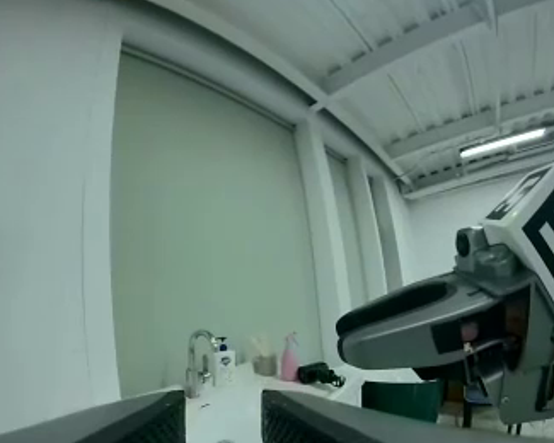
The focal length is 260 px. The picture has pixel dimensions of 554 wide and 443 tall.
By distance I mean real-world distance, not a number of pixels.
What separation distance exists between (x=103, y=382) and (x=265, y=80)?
209.4cm

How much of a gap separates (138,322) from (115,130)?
0.887 m

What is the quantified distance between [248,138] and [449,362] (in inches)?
72.95

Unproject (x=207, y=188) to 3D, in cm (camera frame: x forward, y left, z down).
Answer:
(139.0, 37.6, -19.0)

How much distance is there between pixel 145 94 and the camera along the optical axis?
49.26 inches

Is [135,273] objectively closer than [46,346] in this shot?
No

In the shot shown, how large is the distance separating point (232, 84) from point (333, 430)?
2029mm

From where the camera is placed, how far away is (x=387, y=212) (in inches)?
140.44

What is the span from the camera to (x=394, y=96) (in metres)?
2.624

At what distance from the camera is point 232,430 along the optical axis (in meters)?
0.746

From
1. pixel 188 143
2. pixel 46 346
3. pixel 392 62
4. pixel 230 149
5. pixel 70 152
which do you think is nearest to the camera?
pixel 46 346

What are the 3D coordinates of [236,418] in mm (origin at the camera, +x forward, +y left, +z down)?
(811, 132, 757)

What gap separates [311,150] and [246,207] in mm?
967

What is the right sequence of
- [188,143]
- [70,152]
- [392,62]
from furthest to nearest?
[392,62]
[188,143]
[70,152]

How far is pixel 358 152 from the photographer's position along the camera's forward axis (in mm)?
3100

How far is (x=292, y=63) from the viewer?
203.9 cm

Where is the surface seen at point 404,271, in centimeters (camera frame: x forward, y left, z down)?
(348.5, -179.5, 64.6)

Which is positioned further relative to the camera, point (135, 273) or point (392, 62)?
point (392, 62)

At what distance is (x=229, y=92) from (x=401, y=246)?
3.042 m

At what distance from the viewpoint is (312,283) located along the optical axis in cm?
198.0

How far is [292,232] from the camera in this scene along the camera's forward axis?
1.934 meters

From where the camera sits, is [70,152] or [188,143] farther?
[188,143]

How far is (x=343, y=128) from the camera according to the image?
2.871 m
